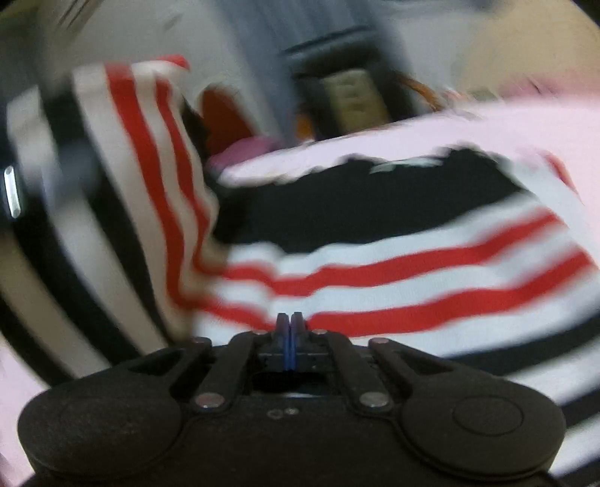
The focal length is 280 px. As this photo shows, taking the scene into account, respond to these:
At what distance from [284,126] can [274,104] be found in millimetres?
141

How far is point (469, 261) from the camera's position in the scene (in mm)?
149

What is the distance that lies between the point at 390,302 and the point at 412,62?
1.548 meters

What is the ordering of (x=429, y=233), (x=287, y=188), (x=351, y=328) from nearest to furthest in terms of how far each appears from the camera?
(x=351, y=328) < (x=429, y=233) < (x=287, y=188)

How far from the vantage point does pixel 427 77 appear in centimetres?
115.7

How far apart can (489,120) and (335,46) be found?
3.515 feet

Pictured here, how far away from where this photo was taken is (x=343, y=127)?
118.3 cm

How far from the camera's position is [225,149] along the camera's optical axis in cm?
169.8

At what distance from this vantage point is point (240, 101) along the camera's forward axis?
1.480 metres

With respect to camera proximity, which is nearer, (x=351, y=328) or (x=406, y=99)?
(x=351, y=328)

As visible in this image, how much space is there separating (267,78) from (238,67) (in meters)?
0.246

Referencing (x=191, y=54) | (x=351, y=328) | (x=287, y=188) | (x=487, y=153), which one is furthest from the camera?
(x=191, y=54)

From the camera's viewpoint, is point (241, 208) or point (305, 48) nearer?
point (241, 208)

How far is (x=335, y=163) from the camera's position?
1.006 ft

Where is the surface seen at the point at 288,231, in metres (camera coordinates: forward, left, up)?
(0.253, 0.004, 0.024)

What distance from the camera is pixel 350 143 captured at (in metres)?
0.335

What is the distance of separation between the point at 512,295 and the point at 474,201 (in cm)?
8.6

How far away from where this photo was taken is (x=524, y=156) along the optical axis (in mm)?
189

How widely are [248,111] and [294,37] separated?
1.838 ft

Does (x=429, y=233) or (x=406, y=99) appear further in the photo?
(x=406, y=99)

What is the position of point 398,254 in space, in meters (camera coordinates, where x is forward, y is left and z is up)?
(0.178, -0.070, 0.002)

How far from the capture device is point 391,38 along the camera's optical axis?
3.158 ft

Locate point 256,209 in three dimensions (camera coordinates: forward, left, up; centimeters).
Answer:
(30.5, 4.1, 5.3)
